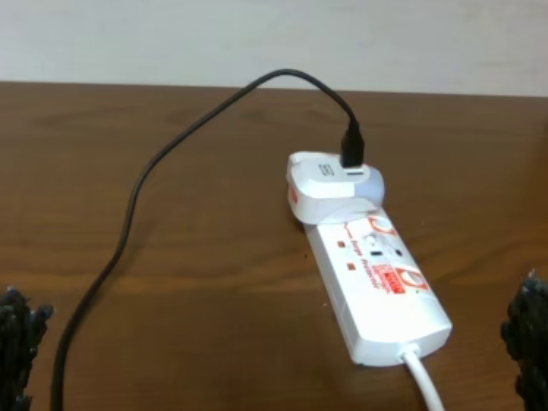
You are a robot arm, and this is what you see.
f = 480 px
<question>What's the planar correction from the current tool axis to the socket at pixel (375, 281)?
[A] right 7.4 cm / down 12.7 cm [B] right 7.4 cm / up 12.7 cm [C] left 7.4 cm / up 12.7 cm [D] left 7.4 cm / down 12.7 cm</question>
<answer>A</answer>
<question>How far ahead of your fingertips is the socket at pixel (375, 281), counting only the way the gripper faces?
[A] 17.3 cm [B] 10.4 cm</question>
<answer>A</answer>
